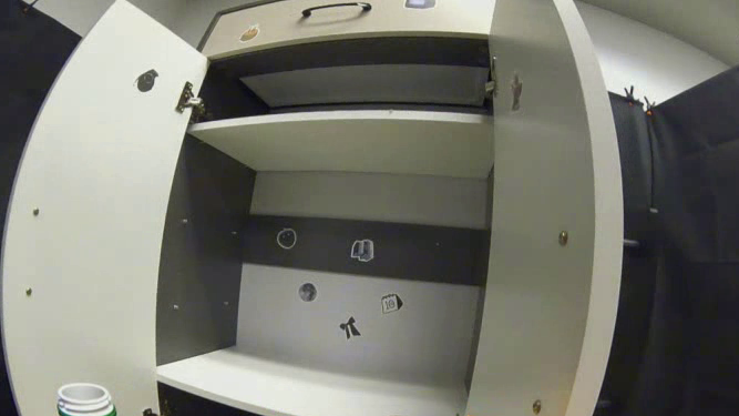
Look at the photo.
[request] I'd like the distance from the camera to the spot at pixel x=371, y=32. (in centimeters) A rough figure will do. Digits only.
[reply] 48
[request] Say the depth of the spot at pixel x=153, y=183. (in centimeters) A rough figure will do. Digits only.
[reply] 45
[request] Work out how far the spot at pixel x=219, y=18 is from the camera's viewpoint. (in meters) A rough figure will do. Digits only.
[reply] 0.57
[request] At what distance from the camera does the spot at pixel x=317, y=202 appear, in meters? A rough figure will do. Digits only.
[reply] 0.71
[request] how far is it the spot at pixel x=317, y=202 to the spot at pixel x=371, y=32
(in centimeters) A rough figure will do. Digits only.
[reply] 39
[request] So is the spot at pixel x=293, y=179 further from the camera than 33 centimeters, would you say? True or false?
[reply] true
